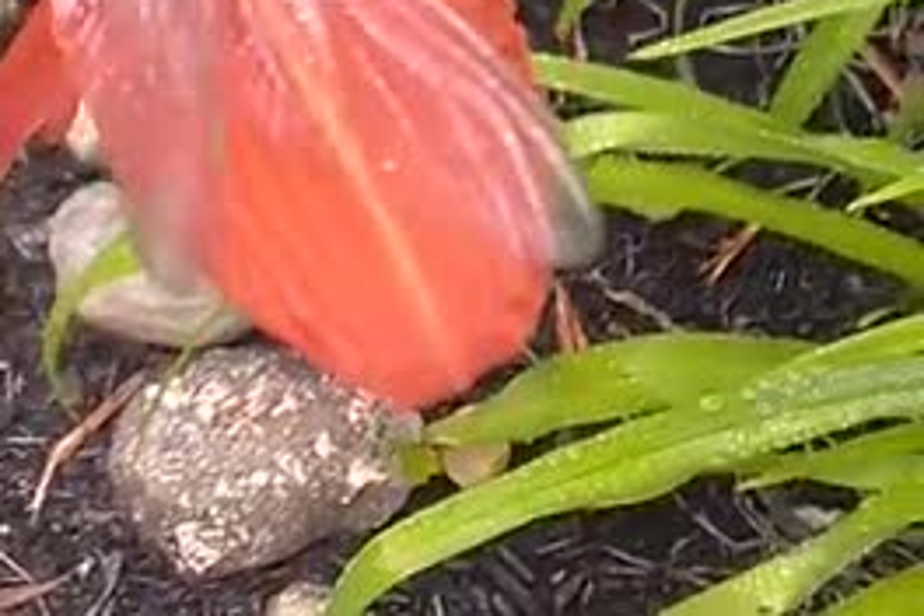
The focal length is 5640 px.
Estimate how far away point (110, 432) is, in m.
0.589
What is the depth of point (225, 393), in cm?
58.0
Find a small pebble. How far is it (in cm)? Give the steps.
Position in the image: (253, 460)
Edges: (110, 474), (418, 432)
Size in the image = √((418 - 110)² + (474 - 432)²) = 311 px
Actual size ≈ 3.2 cm
Depth = focal length · actual size / size in the image = 5640 · 3.2 / 311 = 58.0 cm
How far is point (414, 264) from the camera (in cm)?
45.2
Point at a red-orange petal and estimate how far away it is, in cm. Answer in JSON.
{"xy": [309, 194], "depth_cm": 45.4}
